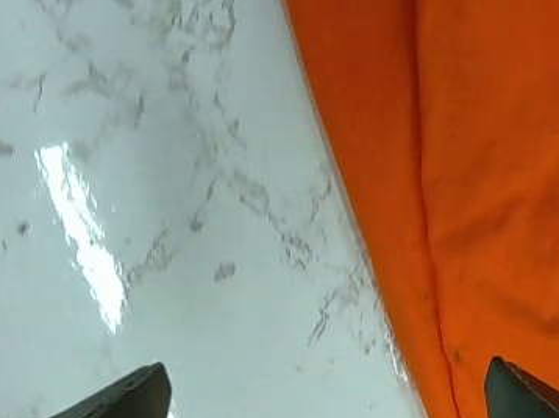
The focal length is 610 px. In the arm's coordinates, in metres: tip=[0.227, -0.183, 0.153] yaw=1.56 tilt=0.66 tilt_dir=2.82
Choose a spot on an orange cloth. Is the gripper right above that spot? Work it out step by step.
Orange cloth: pixel (483, 58)
Spot straight below the gripper: (257, 266)
Gap right in the picture ≈ 0.102 m
Gap up in the picture ≈ 0.091 m
Picture right, in the arm's axes = (cos(yaw), sin(yaw)) = (cos(1.56), sin(1.56)) = (0.011, 1.000)
Picture up, in the arm's axes = (-sin(yaw), cos(yaw)) = (-1.000, 0.011)
Move = gap right × picture right + gap up × picture up = 0.102 × (0.011, 1.000) + 0.091 × (-1.000, 0.011) = (-0.090, 0.103) m
New position = tip + move = (0.227, -0.183) + (-0.090, 0.103) = (0.137, -0.080) m
Length of the move = √((-0.090)² + 0.103²) = 0.137 m
Lined up (within 0.02 m)? 0.137 ≥ 0.02, so no
